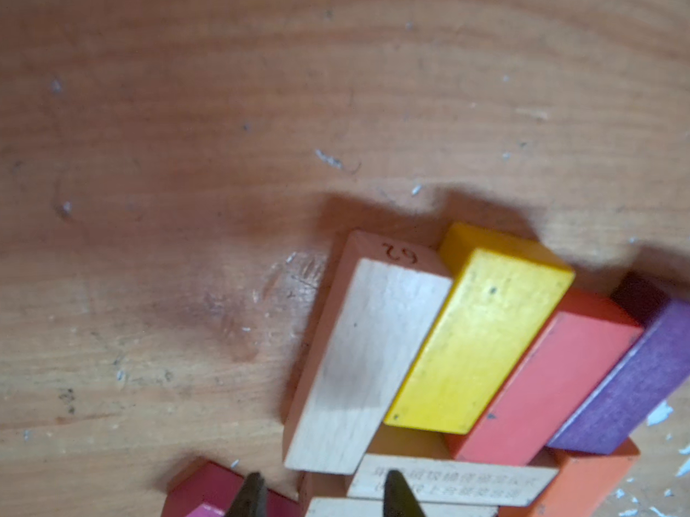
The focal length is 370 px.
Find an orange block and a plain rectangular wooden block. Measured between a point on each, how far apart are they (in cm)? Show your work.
Orange block: at (589, 332), depth ≈ 10.1 cm
Plain rectangular wooden block: at (392, 280), depth ≈ 8.7 cm
Difference in the image plane ≈ 5.8 cm
Depth difference = 10.1 - 8.7 = 1.4 cm
Distance = √(difference in the image plane² + depth difference²) = √(5.8² + 1.4²) = 6.0 cm
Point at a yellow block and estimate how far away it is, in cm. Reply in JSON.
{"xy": [512, 283], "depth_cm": 9.0}
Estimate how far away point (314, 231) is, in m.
0.094
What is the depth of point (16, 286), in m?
0.094
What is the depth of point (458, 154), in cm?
8.7
